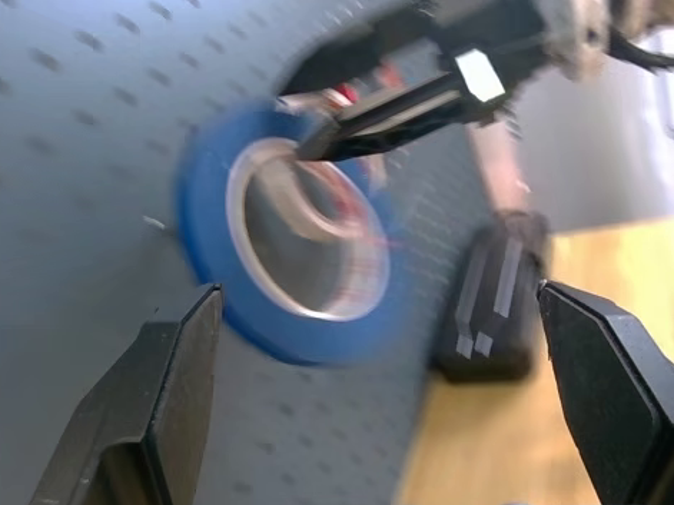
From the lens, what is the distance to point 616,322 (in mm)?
100

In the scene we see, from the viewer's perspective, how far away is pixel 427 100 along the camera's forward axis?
0.250 metres

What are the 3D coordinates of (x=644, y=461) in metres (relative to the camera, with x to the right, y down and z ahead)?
(0.048, 0.032, 0.083)

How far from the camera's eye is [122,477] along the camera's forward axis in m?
0.080

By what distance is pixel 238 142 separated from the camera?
287 millimetres

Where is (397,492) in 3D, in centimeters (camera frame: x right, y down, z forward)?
(4.7, 18.7, 42.7)

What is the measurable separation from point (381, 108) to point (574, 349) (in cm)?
16.5

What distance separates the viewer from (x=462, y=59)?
0.250m

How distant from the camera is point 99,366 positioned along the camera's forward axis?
0.778ft

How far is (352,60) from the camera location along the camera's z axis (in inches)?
10.92

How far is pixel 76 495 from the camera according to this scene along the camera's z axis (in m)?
0.070

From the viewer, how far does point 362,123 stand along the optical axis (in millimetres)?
251

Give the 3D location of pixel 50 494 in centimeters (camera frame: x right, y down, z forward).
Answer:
(-3.6, 3.0, 7.0)
